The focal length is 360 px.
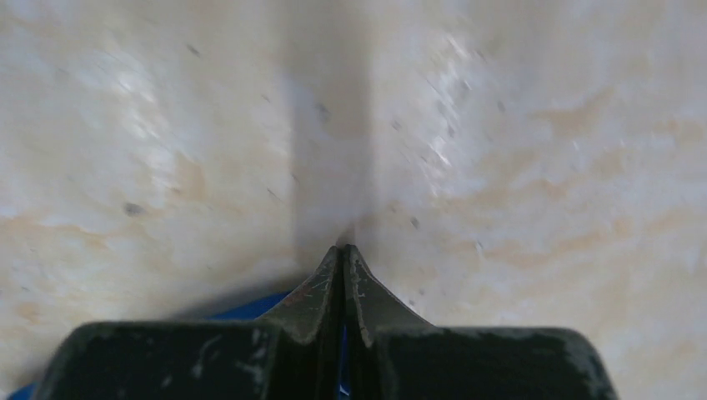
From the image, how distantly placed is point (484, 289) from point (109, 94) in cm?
16.5

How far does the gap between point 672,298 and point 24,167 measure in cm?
27.7

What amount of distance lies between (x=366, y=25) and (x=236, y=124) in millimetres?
54

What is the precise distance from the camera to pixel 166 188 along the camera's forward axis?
0.447 ft

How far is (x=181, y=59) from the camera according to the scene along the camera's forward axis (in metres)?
0.11

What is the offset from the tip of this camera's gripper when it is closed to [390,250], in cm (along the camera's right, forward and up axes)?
(1.9, 0.1, 0.0)

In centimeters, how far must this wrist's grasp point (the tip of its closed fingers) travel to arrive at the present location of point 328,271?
3.9

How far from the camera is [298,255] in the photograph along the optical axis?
15.1 centimetres

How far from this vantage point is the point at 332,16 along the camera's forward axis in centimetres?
10.8

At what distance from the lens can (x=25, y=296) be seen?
0.533ft

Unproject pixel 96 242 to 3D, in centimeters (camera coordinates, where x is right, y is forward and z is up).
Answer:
(-10.7, 14.8, -1.7)

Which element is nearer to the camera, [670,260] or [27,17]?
[27,17]

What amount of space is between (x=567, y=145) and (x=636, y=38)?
3.7 cm

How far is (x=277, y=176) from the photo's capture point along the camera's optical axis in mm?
134

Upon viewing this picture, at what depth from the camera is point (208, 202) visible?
0.14 meters

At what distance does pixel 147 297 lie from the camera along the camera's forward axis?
0.16 metres

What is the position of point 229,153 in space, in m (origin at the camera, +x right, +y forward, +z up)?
(-0.045, 0.129, 0.017)

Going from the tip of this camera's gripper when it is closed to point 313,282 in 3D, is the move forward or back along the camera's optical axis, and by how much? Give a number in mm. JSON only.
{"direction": "back", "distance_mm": 49}

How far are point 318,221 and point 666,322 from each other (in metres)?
0.17

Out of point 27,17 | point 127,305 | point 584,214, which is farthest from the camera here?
point 127,305

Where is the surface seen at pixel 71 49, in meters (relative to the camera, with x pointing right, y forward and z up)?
(-0.089, 0.112, 0.048)

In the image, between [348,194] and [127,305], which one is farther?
[127,305]

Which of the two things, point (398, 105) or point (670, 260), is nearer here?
point (398, 105)

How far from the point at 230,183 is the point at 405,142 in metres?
0.07

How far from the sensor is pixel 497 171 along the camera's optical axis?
13.3cm

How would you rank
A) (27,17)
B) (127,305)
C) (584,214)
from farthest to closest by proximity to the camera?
(127,305) > (584,214) > (27,17)

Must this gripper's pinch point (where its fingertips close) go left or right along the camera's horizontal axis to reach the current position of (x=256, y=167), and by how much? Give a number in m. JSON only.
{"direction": "left", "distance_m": 0.032}
